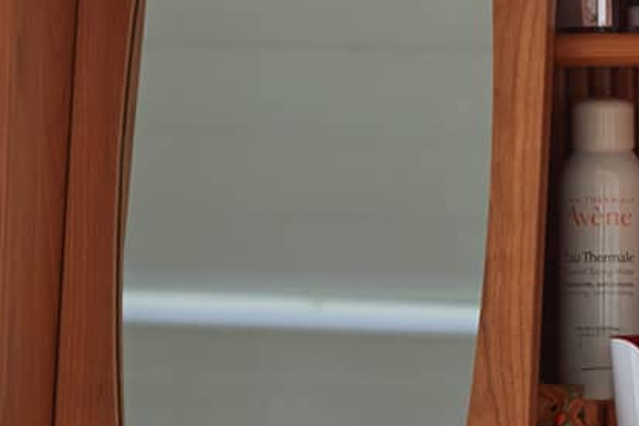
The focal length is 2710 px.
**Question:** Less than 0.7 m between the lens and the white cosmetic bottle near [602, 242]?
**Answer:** No.

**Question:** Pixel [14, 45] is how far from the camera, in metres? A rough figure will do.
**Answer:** 1.6 m.

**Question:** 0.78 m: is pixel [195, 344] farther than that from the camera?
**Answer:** Yes.

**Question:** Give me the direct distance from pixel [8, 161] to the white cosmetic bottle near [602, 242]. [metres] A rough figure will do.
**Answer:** 0.4 m.

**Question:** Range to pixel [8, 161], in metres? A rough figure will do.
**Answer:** 1.5 m.

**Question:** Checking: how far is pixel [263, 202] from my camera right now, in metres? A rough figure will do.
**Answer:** 1.6 m.

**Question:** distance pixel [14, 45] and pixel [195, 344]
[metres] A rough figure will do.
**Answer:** 0.2 m.

